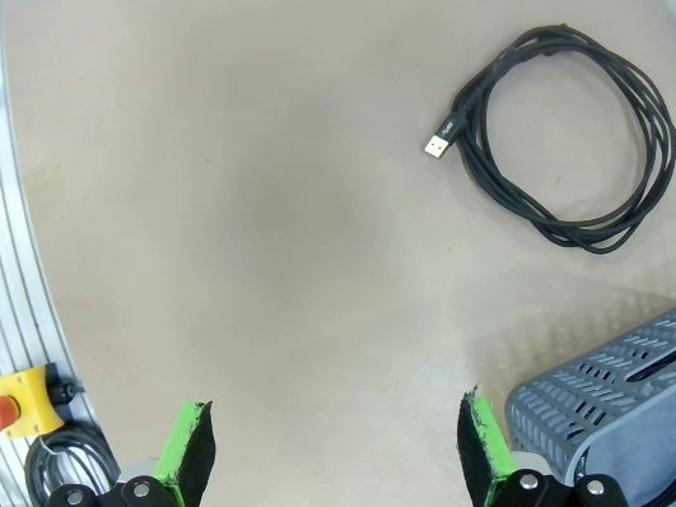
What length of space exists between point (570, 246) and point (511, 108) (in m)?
0.109

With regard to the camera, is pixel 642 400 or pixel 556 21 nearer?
pixel 642 400

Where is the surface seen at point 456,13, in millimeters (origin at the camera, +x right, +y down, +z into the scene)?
(90, -185, 312)

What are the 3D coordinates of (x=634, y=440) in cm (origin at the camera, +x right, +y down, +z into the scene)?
(24.6, 15.0, 30.1)

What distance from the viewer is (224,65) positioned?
1.028 feet

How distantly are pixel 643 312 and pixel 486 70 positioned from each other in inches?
8.75

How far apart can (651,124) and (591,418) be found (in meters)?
0.230

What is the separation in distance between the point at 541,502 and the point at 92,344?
32.8 cm

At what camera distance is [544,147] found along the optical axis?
30.9cm

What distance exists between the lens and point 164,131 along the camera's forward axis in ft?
1.027

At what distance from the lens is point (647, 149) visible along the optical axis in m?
0.297

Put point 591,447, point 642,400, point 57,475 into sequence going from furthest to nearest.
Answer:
point 57,475 > point 591,447 > point 642,400

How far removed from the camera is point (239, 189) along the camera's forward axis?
31.2 cm

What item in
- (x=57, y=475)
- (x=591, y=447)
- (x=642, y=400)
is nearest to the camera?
(x=642, y=400)

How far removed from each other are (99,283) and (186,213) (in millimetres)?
87

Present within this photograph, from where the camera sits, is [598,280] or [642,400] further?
[598,280]

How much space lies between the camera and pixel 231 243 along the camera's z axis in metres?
0.311

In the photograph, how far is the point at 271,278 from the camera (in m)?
0.310

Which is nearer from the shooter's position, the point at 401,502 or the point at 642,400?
the point at 642,400

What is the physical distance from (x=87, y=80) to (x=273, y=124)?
164mm

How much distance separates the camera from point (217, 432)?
310 mm

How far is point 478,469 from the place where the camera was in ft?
0.336

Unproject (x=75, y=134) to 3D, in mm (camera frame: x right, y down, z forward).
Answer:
(-206, -97, 314)
